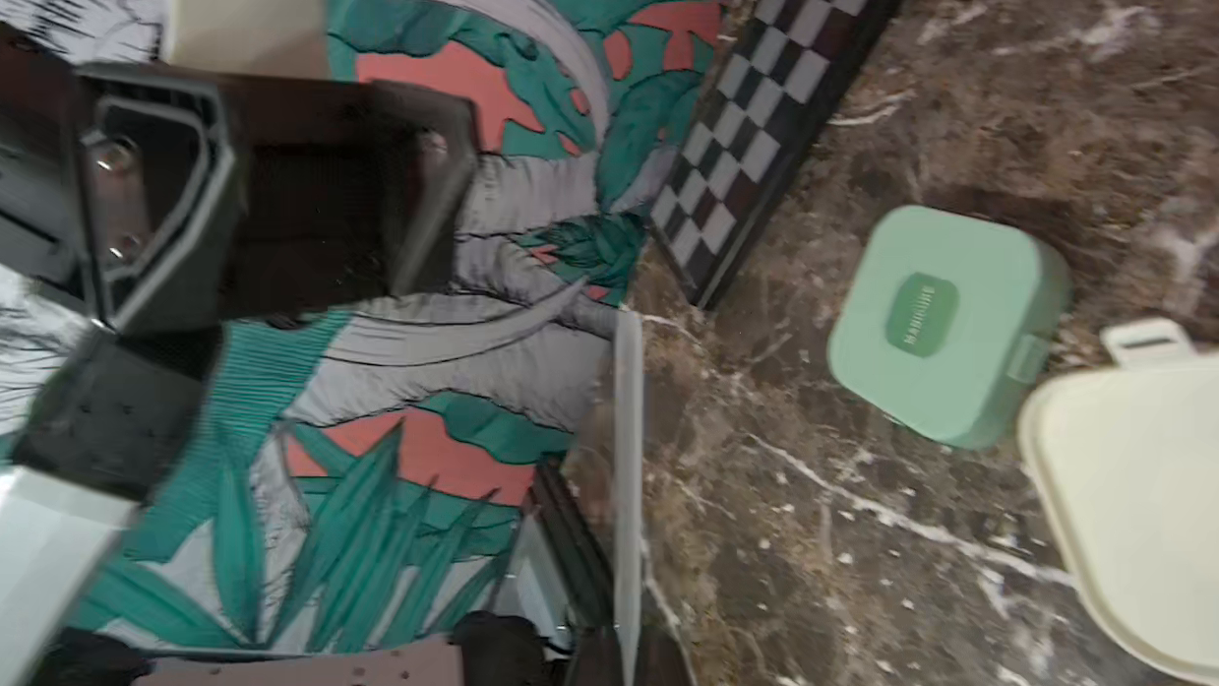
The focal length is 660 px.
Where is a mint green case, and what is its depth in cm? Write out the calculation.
Pixel: (945, 326)
Endpoints: (851, 285), (1045, 363)
Size in the image = sqrt((1045 - 851)**2 + (363 - 285)**2) = 209 px
Actual size ~ 10.8 cm
Depth = focal length * actual size / size in the image = 660 * 10.8 / 209 = 34.1 cm
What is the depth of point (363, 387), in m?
0.70
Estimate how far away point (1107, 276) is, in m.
0.31
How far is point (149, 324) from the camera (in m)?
0.17
